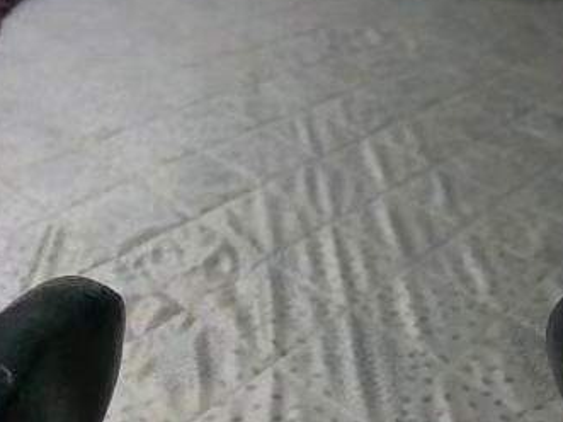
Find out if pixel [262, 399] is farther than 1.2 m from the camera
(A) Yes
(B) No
B
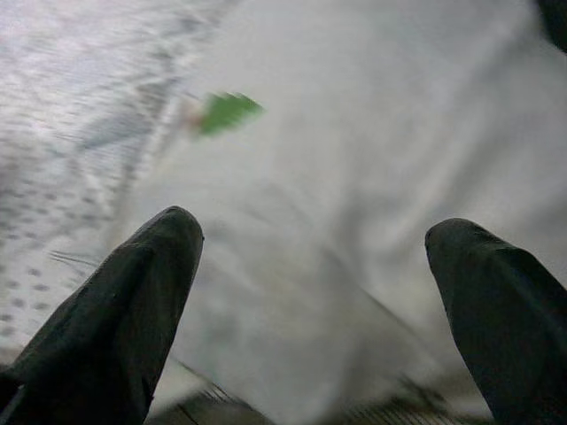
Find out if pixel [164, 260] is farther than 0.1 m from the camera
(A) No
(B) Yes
A
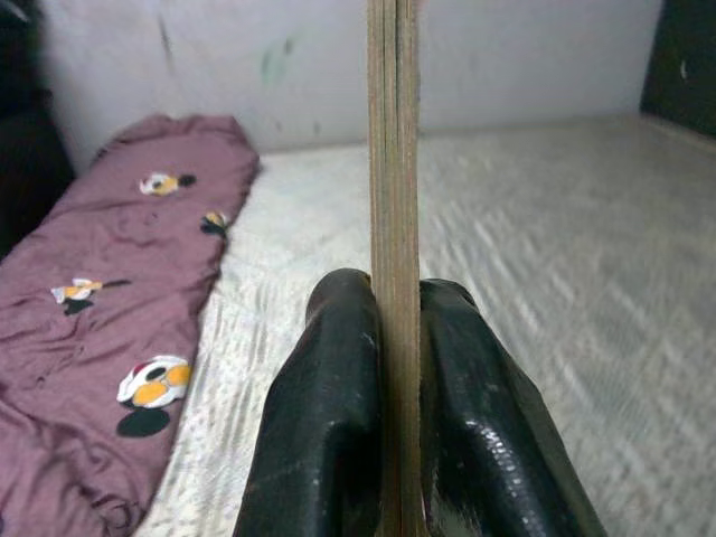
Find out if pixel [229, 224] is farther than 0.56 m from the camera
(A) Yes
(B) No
A
